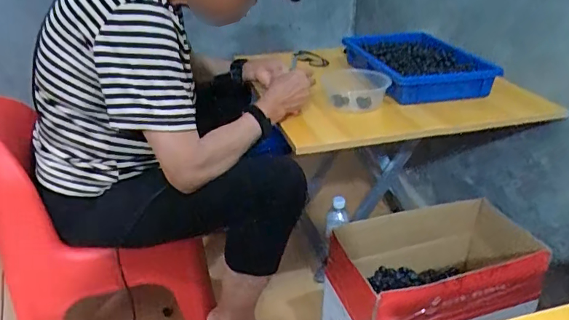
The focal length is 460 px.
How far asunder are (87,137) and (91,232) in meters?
0.178

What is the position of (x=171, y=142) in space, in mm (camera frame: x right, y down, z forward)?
(-191, -30, 784)

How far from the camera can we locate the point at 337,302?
3.195 ft

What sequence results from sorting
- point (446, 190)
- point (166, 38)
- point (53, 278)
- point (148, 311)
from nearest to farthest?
point (166, 38) < point (53, 278) < point (148, 311) < point (446, 190)

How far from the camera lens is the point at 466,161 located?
135.9 cm

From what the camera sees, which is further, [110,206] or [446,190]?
[446,190]

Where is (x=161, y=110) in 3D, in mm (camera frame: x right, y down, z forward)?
(-195, -78, 732)

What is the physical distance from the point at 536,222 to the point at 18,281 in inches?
46.17

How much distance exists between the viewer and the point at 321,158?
145.5cm

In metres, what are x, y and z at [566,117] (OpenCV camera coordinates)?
(0.615, -0.093, 1.011)

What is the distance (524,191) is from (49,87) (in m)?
1.072

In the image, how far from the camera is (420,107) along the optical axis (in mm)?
1044

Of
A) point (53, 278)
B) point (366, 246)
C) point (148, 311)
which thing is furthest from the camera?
point (148, 311)

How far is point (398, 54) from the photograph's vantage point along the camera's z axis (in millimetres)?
1314

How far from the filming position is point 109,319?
42.83 inches

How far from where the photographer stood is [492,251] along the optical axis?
3.546 feet

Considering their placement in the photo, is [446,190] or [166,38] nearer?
[166,38]

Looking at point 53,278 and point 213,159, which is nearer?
point 213,159

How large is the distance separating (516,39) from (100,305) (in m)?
1.153

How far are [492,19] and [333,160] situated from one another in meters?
0.605

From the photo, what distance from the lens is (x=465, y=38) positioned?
1.194 metres

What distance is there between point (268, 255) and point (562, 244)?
26.60 inches

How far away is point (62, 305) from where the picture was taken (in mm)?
933
